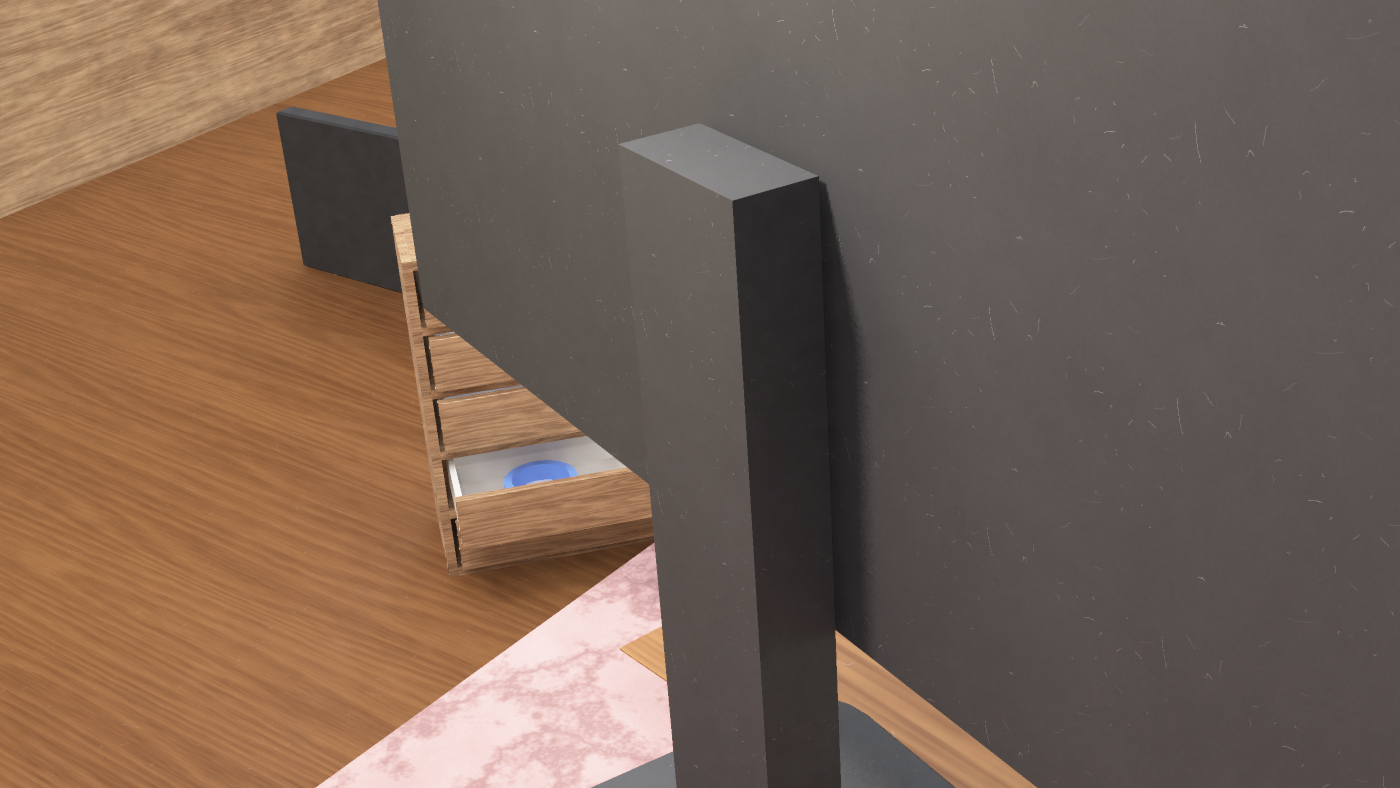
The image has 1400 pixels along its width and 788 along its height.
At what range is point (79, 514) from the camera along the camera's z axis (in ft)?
8.384

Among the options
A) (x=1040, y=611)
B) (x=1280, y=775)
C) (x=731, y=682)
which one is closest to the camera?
(x=1280, y=775)

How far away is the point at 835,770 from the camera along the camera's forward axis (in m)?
0.507

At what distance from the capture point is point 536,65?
54.9 cm

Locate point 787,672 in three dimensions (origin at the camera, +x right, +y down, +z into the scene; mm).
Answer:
(24, 76, 481)

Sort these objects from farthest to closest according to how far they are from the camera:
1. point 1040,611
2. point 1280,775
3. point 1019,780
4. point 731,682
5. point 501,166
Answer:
point 1019,780 > point 501,166 > point 731,682 > point 1040,611 > point 1280,775

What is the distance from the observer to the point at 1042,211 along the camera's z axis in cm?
36.0

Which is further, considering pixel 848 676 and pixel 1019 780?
pixel 848 676

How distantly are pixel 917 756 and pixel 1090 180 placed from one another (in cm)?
35.2

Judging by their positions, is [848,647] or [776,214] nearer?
[776,214]

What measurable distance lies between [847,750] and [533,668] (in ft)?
0.486

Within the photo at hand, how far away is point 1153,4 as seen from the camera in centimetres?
31.7

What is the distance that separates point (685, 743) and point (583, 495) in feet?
5.496

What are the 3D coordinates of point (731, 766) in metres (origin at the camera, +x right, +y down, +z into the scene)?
(0.009, 0.109, 0.511)

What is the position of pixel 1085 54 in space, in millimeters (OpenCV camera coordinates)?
(74, -65, 336)

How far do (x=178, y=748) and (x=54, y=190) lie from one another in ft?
6.998

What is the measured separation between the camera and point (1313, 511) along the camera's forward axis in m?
0.319

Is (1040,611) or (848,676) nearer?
(1040,611)

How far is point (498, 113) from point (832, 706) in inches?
8.99

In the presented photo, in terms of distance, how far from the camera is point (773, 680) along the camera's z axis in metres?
0.480

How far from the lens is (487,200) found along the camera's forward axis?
0.616m

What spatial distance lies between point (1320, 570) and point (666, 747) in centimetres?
39.3

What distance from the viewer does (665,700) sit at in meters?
0.706
